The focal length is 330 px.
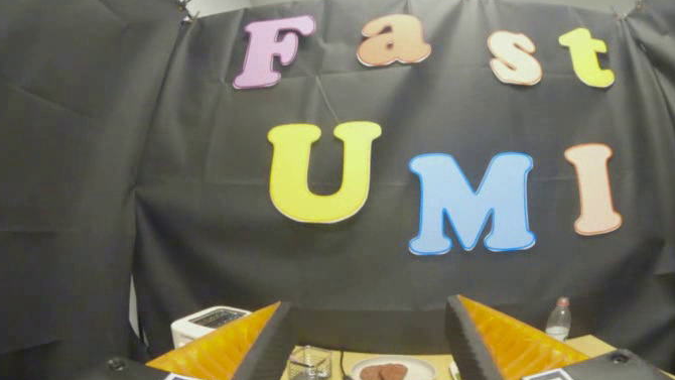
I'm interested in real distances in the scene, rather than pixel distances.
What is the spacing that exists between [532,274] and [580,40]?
112.1 centimetres

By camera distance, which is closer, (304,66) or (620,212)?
(620,212)

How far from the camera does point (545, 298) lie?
0.79m

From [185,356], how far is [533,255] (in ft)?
3.25

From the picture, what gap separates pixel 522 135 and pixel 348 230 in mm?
662

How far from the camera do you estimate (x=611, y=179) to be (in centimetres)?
80.6

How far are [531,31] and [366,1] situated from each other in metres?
0.75

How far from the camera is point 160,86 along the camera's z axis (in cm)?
119.5

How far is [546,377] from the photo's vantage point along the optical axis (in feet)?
0.21

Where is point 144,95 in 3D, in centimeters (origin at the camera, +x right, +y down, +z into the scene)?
(-79.9, -41.4, 109.4)

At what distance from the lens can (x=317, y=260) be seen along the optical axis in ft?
3.15

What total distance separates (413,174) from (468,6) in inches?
36.34

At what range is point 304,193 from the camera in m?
0.99

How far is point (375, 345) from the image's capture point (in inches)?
34.96

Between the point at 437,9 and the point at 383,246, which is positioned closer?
the point at 383,246

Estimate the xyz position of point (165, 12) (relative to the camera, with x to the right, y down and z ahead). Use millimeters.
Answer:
(-883, -963, 1201)

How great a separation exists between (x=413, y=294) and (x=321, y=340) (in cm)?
33.4

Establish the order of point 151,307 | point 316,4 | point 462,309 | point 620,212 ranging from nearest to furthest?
point 462,309
point 620,212
point 151,307
point 316,4

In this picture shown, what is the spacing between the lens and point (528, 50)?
3.212ft

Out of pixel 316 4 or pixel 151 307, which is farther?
pixel 316 4

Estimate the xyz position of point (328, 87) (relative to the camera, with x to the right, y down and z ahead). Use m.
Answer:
(-0.034, -0.412, 1.087)

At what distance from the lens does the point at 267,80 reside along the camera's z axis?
3.760 ft

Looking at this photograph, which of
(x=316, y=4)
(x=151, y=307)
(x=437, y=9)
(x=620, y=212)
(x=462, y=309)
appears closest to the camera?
(x=462, y=309)
